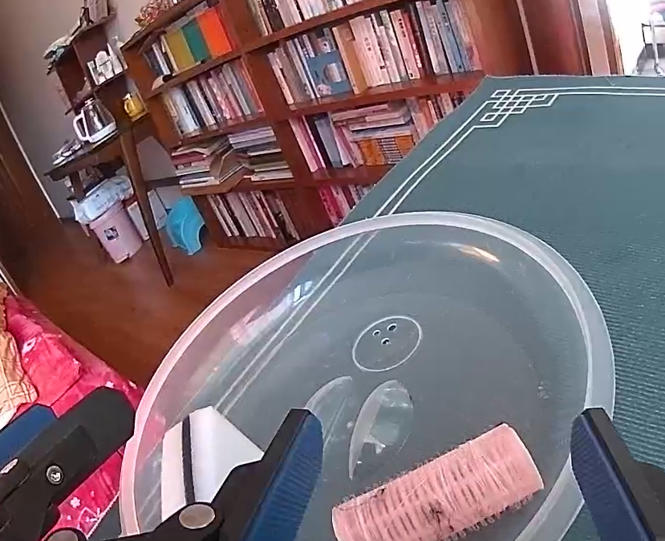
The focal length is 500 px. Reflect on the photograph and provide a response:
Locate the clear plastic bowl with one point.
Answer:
(596, 334)

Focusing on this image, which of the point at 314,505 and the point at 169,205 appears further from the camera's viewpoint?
the point at 169,205

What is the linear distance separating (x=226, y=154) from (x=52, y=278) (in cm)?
235.1

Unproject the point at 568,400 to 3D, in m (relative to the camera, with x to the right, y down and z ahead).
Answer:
(0.083, 0.047, 0.156)

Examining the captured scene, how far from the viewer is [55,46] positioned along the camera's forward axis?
7.808 ft

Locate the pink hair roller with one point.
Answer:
[439,498]

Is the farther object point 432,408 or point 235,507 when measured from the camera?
point 432,408

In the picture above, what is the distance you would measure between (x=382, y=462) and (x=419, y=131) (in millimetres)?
1241

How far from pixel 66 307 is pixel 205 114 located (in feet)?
5.357

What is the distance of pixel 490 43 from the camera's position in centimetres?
100.9

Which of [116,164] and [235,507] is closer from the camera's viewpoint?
[235,507]

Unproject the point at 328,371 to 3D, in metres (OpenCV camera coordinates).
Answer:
(-0.003, 0.051, 0.248)

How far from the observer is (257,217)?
2.072 metres

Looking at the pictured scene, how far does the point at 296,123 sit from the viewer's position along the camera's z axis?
5.192 feet

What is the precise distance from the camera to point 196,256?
2.390m

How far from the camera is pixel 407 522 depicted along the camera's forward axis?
142 mm

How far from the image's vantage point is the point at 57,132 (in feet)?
10.380

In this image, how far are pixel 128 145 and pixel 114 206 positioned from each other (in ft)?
2.919

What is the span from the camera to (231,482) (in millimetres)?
90
